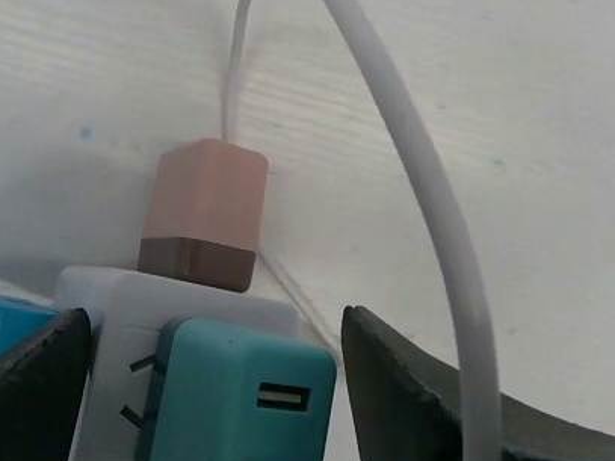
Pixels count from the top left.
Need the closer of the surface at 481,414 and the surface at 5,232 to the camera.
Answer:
The surface at 481,414
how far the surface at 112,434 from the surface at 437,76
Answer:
17.0 centimeters
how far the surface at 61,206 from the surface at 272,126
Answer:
8.3 centimeters
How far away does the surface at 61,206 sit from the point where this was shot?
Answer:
20.7 centimeters
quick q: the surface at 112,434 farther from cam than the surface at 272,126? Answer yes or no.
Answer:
No
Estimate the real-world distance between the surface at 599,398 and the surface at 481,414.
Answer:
21.7 centimeters
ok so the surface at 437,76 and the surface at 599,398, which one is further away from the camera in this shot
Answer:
The surface at 599,398
